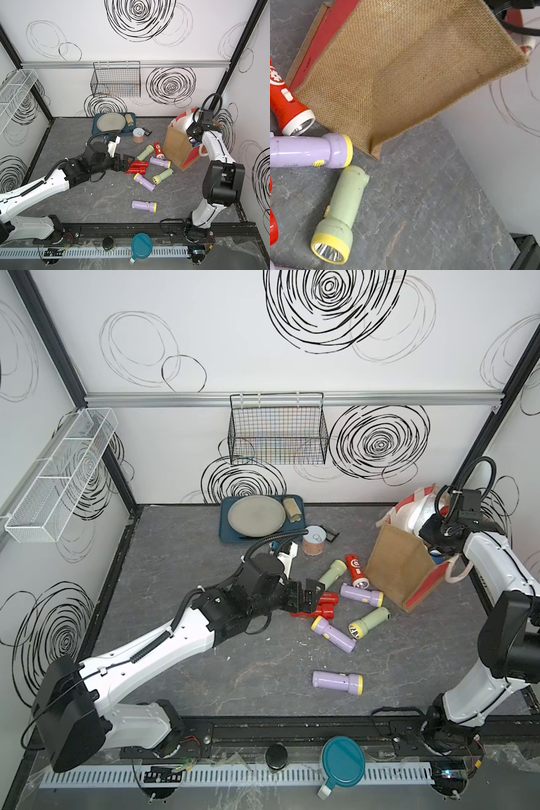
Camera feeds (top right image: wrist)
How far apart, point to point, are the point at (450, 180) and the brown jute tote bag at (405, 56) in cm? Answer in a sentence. They're about 28.7 cm apart.
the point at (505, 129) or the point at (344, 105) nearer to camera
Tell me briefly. The point at (344, 105).
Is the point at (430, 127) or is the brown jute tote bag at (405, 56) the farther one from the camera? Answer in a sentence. That's the point at (430, 127).
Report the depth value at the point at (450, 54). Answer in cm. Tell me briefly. Close to 35.8 cm.
